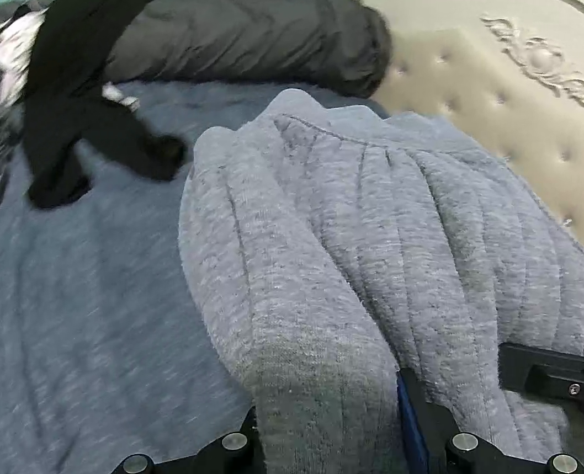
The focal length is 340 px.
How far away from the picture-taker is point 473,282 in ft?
0.352

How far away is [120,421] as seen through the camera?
240 mm

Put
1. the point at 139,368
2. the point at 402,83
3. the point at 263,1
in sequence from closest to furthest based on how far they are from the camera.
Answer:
the point at 139,368, the point at 263,1, the point at 402,83

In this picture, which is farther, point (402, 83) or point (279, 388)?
point (402, 83)

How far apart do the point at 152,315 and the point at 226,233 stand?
0.264 metres

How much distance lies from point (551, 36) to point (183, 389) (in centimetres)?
89.5

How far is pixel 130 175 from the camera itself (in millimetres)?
455

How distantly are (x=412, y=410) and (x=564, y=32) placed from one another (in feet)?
2.675

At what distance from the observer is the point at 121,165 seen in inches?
18.18

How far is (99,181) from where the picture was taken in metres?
0.426

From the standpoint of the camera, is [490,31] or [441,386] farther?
[490,31]

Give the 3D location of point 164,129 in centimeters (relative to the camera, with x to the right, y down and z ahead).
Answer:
(-23.4, -19.7, 56.1)

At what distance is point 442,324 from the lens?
9.9 cm

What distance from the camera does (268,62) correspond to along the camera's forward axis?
2.460 ft

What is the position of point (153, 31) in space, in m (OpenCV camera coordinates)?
(-0.324, -0.458, 0.603)

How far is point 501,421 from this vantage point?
91mm

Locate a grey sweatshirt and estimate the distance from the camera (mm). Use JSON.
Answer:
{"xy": [348, 241], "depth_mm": 117}

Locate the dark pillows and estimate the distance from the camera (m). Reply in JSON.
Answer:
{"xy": [248, 31], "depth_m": 0.693}

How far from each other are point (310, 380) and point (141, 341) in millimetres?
280

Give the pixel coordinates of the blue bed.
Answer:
[44, 296]
